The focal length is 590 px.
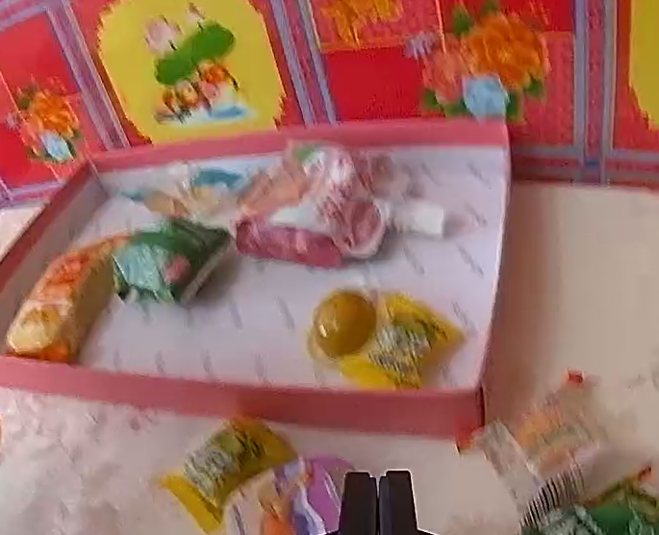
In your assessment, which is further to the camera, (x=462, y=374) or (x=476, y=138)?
(x=476, y=138)

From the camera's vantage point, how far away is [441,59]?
28.2cm

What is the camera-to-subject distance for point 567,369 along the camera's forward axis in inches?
8.33

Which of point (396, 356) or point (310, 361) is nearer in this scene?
point (396, 356)

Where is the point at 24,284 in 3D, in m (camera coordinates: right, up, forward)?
(-0.190, -0.006, 0.334)

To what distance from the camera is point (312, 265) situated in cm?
28.5

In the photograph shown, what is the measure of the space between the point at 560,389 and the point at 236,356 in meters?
0.139

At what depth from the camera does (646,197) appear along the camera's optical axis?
10.79 inches

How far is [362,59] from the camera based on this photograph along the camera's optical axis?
29.6cm

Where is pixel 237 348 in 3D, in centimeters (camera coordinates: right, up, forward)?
(-4.1, -3.6, 26.0)

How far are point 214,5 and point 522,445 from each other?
0.865 ft

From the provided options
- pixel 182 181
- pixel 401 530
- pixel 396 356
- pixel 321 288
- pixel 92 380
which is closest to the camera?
pixel 401 530

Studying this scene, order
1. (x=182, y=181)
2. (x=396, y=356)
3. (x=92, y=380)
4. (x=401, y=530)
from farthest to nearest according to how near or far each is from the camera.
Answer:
(x=182, y=181), (x=92, y=380), (x=396, y=356), (x=401, y=530)

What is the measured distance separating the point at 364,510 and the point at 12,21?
14.83 inches

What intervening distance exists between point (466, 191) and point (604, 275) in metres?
0.090

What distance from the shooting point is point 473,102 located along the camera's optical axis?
29.4 cm

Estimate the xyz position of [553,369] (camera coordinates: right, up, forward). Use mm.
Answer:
(86, -38, 213)

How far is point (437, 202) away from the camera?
302 millimetres

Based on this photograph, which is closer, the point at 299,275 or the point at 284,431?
the point at 284,431

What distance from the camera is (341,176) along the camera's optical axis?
28.7 cm

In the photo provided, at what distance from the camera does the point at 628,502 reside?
0.140 metres

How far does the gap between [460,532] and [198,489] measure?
0.091m

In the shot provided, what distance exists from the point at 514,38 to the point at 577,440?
0.192 metres
